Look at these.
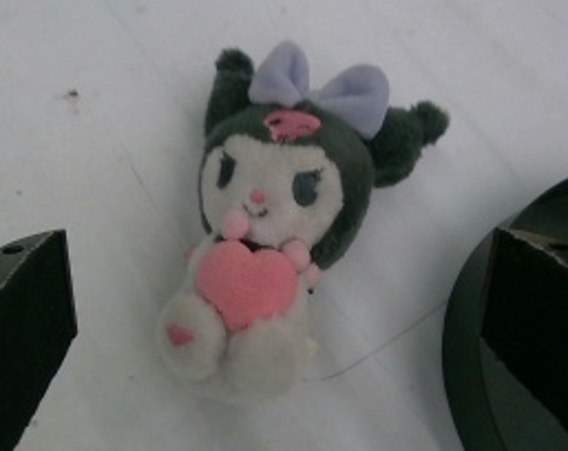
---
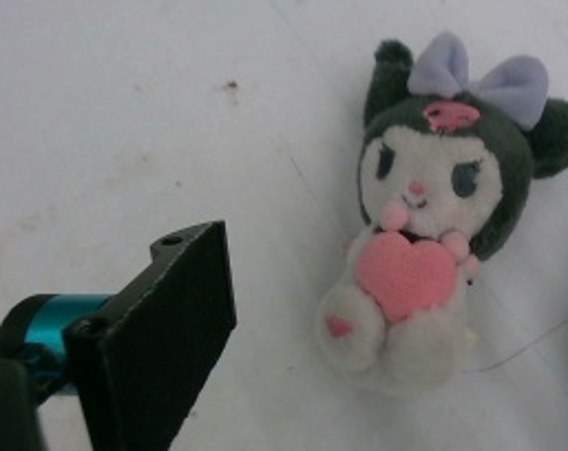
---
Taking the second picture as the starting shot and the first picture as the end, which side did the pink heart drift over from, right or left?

right

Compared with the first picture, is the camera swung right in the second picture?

no

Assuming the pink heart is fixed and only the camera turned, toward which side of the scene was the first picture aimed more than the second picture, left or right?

right

